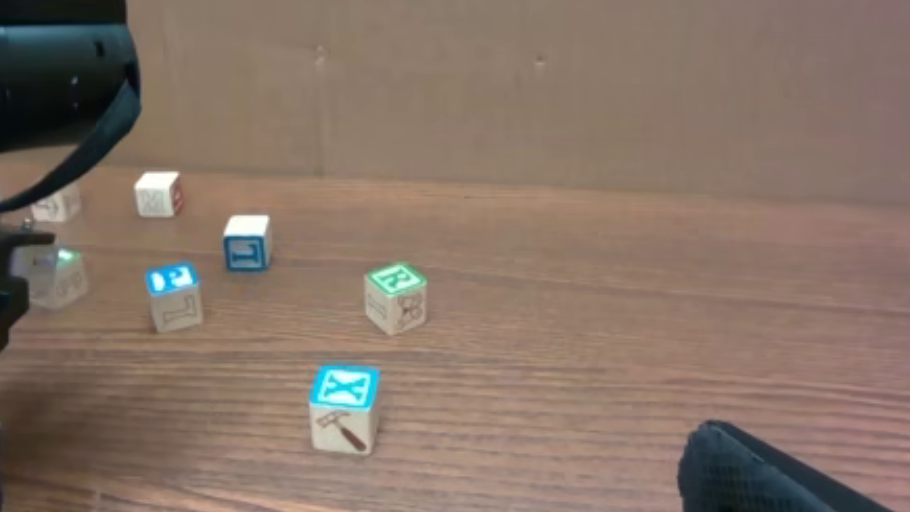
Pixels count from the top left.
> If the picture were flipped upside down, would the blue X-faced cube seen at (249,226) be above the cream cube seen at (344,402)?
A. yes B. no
B. no
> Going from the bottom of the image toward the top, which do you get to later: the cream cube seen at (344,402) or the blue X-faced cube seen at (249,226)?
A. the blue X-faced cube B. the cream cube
A. the blue X-faced cube
